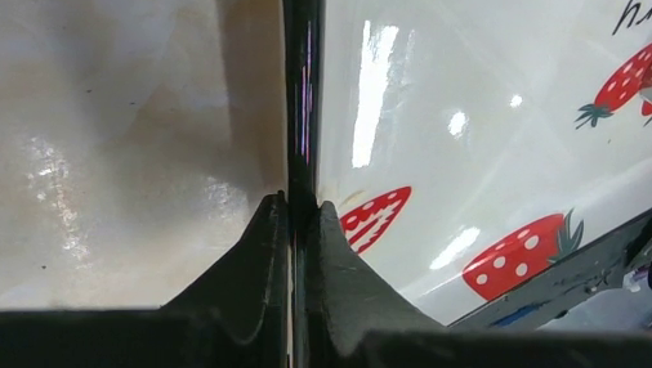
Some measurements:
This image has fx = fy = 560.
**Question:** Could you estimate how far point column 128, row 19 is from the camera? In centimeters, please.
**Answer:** 9.5 cm

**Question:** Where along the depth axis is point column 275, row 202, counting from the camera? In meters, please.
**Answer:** 0.138 m

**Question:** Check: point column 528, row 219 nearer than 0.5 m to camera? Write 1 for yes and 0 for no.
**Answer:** 1

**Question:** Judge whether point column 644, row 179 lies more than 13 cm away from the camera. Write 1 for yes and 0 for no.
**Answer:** 1

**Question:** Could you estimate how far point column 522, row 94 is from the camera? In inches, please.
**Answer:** 7.1 in

